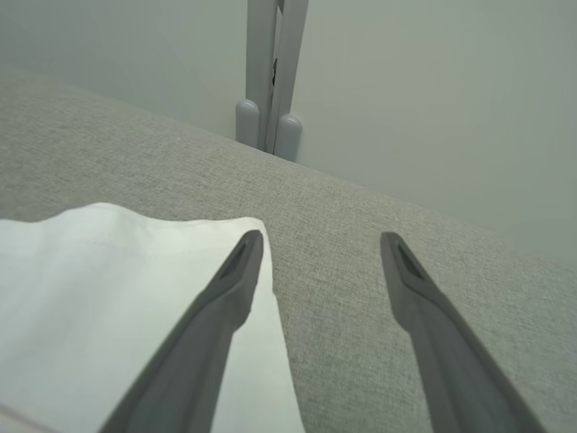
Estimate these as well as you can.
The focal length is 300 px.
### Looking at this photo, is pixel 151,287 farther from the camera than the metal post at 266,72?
no

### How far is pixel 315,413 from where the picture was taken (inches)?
4.5 in

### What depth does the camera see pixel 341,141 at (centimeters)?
48.0 cm

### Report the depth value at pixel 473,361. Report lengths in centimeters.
6.0 cm

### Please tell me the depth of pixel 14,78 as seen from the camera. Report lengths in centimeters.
25.0 cm

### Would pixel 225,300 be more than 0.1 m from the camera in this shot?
no

